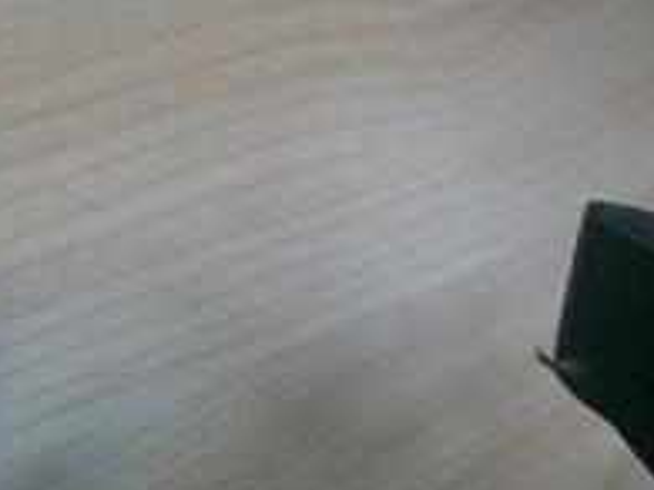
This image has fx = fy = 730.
### Distance from camera to the spot at pixel <568, 35> minus distance to the spot at pixel <266, 162>: what is it?
A) 153 mm B) 80 mm C) 22 mm D) 42 mm
D

### How much distance separates the camera from the spot at pixel <246, 451>?
A) 255 mm B) 121 mm
B

### Quick one: depth of the spot at pixel <229, 31>?
A) 179 mm B) 311 mm
A

### dist the spot at pixel <585, 246> to the spot at pixel <246, 451>?
A) 61 mm B) 123 mm
A

### how far away is the spot at pixel <585, 246> from the camera in this shot
A) 99 mm B) 51 mm
A

